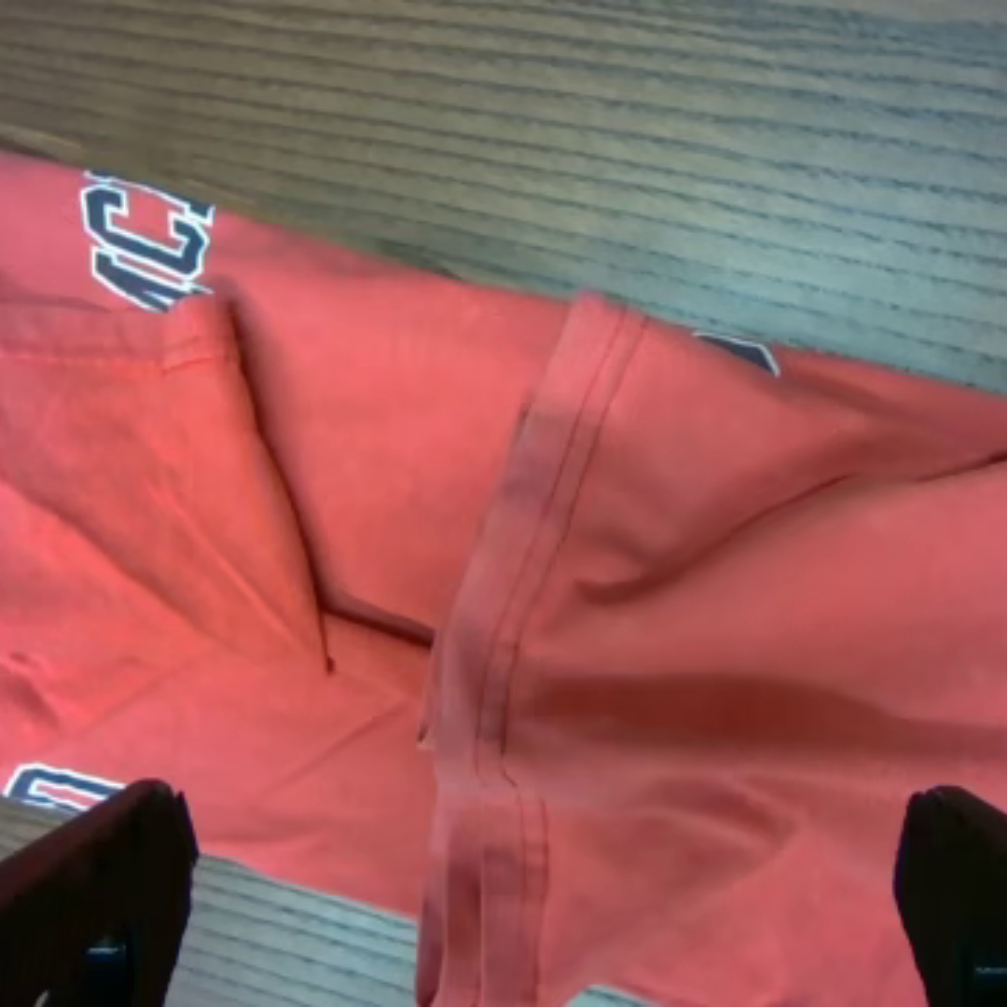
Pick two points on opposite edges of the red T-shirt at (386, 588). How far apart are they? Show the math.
Physical size ≈ 19.1 cm
Endpoints: (313, 886), (462, 283)
Size in pixels = √((462 - 313)² + (886 - 283)²) = 621 px
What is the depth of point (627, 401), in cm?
24.3
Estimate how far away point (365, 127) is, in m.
0.27
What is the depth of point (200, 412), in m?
0.26
